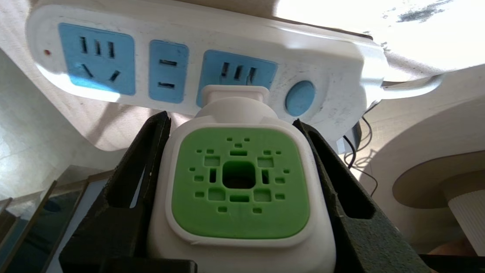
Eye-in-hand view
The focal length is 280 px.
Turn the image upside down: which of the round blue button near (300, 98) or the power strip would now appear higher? the round blue button
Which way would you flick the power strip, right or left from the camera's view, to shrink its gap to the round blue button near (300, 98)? right
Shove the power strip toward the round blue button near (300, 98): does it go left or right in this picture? right
